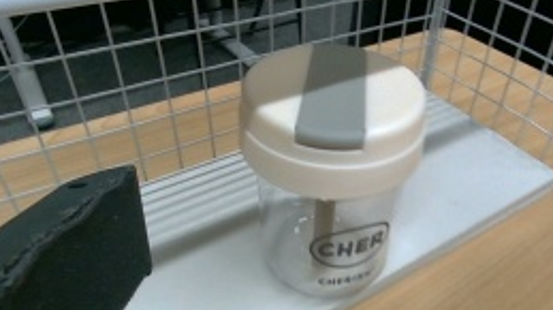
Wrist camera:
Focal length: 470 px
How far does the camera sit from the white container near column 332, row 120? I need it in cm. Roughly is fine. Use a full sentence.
The distance from the camera to the white container near column 332, row 120 is 17 centimeters.
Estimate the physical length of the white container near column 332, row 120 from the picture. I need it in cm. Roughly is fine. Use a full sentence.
End to end, the white container near column 332, row 120 spans about 12 centimeters.
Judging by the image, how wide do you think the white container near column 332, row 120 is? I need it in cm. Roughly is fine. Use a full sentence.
The real-world width of the white container near column 332, row 120 is close to 6 centimeters.
